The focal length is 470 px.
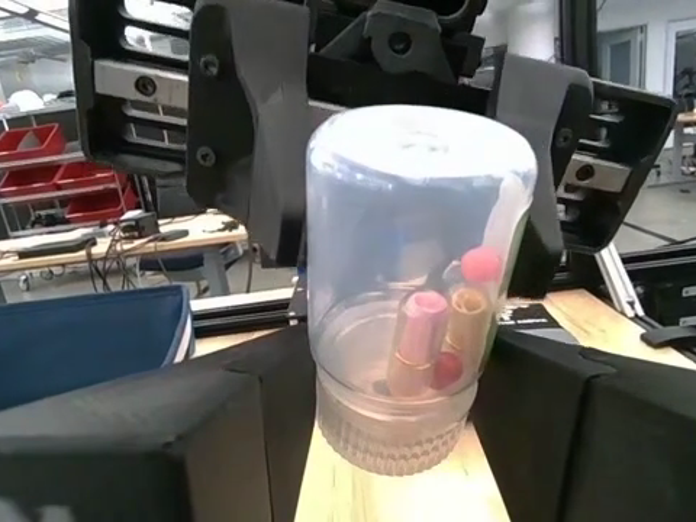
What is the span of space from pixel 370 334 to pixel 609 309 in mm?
604

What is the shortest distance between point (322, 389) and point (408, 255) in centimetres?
3.6

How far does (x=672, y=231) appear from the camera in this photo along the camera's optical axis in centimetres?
313.1

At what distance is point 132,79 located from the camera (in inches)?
5.48

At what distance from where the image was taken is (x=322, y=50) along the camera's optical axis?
5.93 inches

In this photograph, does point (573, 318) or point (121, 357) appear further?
point (573, 318)

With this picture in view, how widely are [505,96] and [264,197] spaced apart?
77 millimetres

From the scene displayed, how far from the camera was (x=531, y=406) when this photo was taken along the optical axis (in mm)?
76

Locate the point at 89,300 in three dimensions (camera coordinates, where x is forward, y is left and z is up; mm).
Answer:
(474, 263, -41)

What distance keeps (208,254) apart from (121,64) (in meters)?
2.047

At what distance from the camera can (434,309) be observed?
0.076 m

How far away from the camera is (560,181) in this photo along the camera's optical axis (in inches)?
6.32

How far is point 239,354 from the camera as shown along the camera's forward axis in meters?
0.076

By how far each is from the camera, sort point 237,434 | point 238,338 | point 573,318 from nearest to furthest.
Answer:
point 237,434, point 573,318, point 238,338

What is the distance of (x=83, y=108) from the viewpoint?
141 mm

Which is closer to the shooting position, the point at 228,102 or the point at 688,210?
the point at 228,102

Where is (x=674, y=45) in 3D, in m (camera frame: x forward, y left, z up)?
(4.280, -3.004, 1.977)
